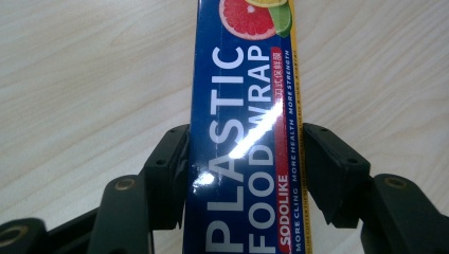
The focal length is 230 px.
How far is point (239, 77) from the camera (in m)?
0.09
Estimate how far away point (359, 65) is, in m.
0.18
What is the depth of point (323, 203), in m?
0.08
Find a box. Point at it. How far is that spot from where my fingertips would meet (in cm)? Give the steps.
Where the fingertips would meet: at (244, 142), depth: about 11.4 cm
Box: at (247, 209), depth: about 7.6 cm
Ahead = object depth - fingertip depth = 7.6 - 11.4 = -3.8 cm
Right of the fingertips: about -0.2 cm
Down from the fingertips: about 2.0 cm
Total distance = sqrt(ahead^2 + right^2 + down^2) = sqrt((-3.8)^2 + (-0.2)^2 + 2.0^2) = 4.3 cm
